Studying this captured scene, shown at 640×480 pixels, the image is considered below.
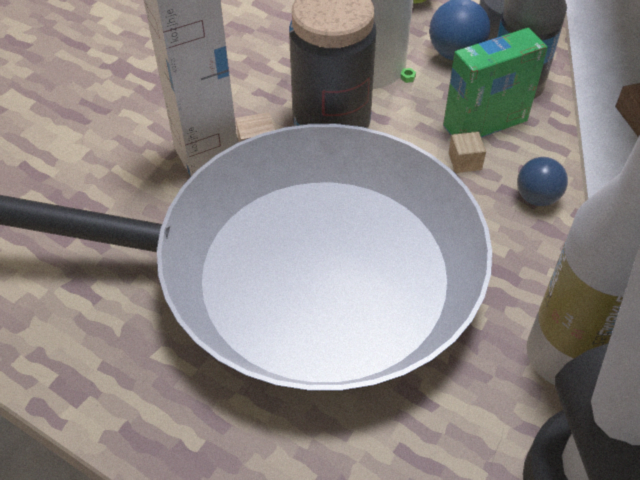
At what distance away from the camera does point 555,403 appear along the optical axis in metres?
0.54

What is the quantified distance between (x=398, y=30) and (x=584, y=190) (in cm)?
21.1

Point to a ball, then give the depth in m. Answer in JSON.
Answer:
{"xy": [458, 27], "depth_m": 0.723}

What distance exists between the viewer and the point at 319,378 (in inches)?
21.74

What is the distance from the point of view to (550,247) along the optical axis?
627 millimetres

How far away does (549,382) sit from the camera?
554mm

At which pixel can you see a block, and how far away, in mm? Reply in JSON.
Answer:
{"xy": [467, 152], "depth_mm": 658}

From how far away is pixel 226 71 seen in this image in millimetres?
607

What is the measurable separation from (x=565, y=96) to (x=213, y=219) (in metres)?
0.35

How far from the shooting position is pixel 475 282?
1.849 ft

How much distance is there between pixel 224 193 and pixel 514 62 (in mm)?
257

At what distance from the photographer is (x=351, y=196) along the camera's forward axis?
2.150ft

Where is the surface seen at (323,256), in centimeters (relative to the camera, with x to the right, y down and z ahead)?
(0.3, 1.3, 61.7)

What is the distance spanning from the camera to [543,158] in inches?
24.96

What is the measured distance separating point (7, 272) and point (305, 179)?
246 mm

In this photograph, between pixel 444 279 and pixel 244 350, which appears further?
pixel 444 279

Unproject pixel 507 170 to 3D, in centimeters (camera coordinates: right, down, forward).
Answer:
(15.9, -5.9, 67.8)

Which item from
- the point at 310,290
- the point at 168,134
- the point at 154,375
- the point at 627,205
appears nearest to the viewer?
the point at 627,205

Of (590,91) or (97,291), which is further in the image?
(590,91)
